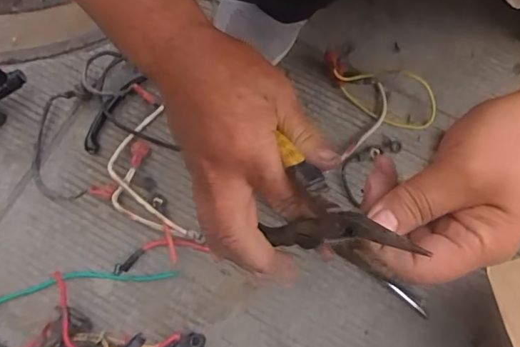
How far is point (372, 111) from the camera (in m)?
0.53
